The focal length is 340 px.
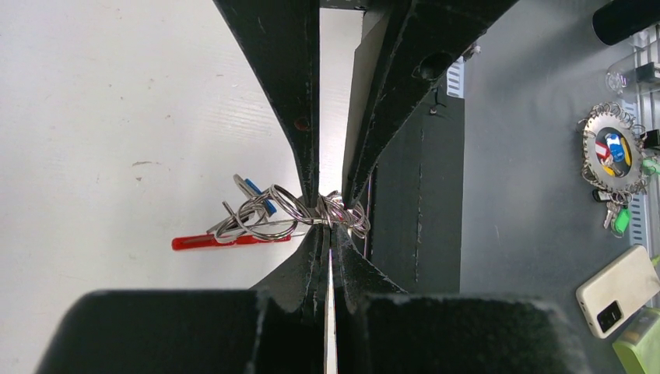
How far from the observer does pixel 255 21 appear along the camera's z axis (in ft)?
0.241

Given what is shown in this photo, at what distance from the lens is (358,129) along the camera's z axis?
11.1 cm

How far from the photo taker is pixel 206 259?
35.1 centimetres

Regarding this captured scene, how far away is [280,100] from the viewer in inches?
3.75

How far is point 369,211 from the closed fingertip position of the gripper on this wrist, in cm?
27.4

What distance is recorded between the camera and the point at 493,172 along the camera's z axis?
0.483m

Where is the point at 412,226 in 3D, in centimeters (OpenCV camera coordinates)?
(9.9, 4.6, 43.0)

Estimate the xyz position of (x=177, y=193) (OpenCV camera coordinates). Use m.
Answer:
(-0.163, 0.004, 0.351)

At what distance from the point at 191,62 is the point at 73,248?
223 mm

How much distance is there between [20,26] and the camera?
0.328 meters

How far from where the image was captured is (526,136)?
0.513 metres

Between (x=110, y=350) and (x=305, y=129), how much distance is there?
0.272 feet

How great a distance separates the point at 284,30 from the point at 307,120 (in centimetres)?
3.0

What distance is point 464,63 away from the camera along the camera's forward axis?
0.494 m

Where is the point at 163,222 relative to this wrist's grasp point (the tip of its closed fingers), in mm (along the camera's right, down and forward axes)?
(-173, 15, 194)

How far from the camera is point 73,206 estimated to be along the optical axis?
321 millimetres

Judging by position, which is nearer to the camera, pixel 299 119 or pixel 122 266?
pixel 299 119

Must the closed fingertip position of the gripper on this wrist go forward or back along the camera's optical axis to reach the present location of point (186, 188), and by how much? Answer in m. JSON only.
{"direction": "forward", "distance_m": 0.205}

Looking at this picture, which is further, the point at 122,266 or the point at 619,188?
the point at 619,188

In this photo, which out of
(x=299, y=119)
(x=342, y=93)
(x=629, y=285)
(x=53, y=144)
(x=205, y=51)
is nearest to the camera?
(x=299, y=119)

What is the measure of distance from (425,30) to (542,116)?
1.823 ft

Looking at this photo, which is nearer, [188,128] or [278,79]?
[278,79]

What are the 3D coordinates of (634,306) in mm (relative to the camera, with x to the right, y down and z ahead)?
(469, 182, 521)

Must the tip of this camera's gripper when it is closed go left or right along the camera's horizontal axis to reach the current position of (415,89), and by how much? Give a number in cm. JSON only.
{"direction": "right", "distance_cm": 2.3}

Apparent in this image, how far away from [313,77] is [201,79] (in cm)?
33.2

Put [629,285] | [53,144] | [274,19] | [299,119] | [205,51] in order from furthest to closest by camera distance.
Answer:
[629,285] → [205,51] → [53,144] → [299,119] → [274,19]

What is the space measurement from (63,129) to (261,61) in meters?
0.348
